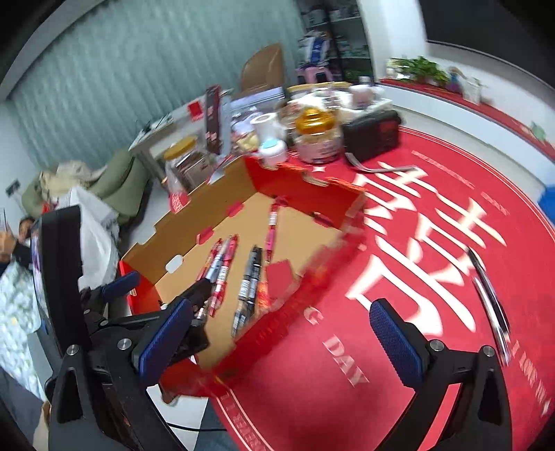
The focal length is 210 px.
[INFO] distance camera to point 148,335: 7.1cm
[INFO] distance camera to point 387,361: 18.1cm
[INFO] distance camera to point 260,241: 34.0cm
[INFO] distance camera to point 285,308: 19.3cm
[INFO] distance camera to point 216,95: 36.8cm
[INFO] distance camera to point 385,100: 37.8cm
